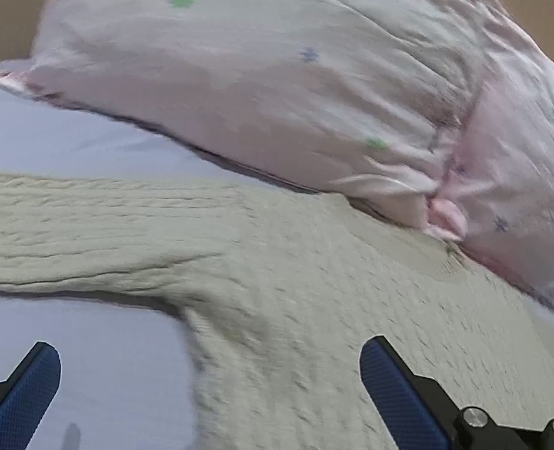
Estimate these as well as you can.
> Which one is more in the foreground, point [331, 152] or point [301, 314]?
point [301, 314]
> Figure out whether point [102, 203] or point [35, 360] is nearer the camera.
point [35, 360]
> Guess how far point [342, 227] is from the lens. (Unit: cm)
about 35.6 centimetres
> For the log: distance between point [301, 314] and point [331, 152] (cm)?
about 21.8 centimetres
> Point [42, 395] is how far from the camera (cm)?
about 8.3 centimetres
